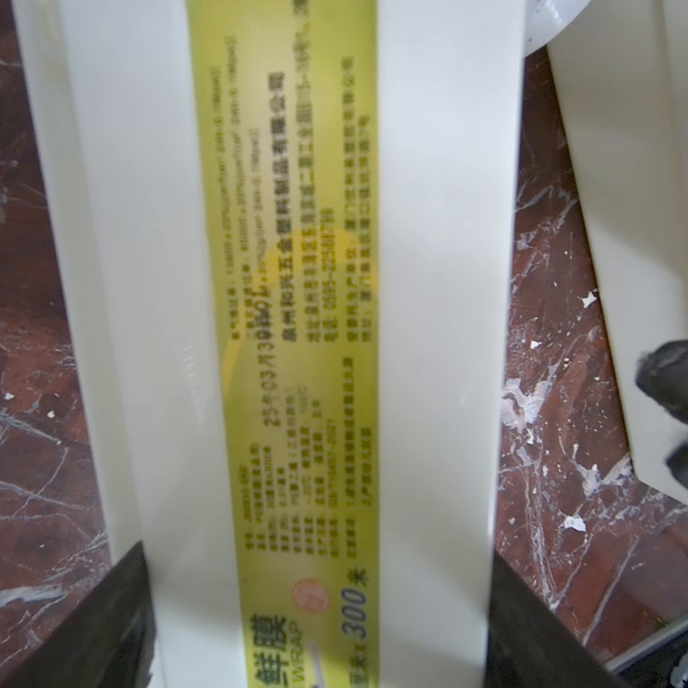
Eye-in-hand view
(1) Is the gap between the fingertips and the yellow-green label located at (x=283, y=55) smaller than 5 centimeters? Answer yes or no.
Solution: no
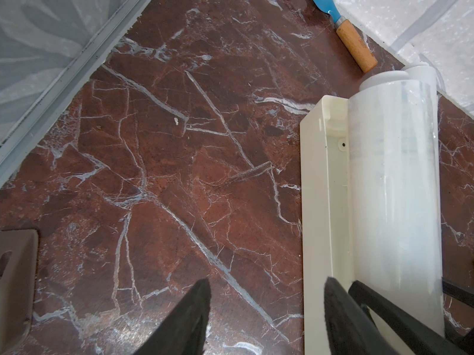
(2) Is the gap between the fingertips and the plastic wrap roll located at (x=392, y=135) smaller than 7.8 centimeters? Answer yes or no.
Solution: no
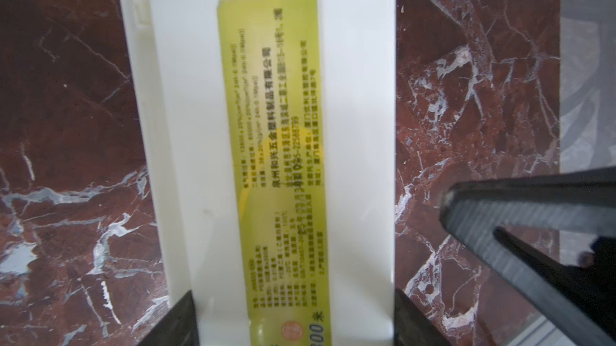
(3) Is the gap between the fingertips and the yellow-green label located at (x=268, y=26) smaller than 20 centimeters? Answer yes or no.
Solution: yes
